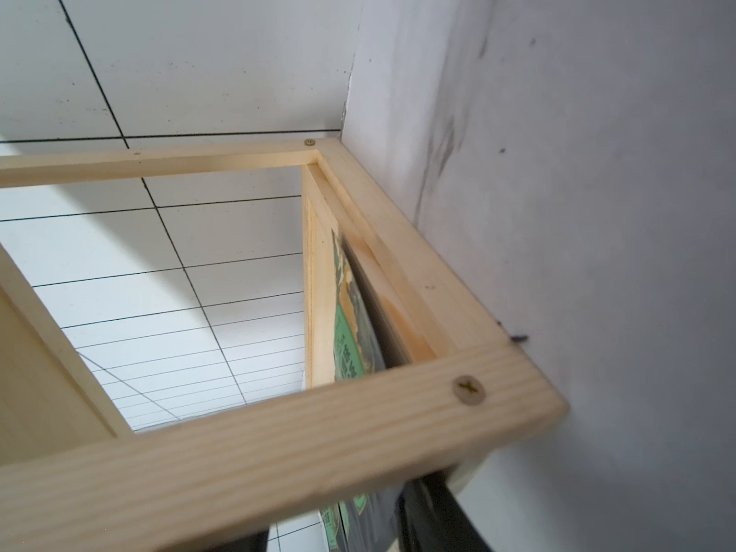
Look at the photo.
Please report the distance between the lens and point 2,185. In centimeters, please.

14.6 centimeters, roughly.

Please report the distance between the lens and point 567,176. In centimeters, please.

6.8 centimeters, roughly.

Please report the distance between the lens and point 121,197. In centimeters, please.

21.3 centimeters, roughly.

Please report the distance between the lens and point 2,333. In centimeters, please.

15.5 centimeters, roughly.

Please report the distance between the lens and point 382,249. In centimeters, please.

11.6 centimeters, roughly.

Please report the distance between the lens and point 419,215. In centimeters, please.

12.4 centimeters, roughly.

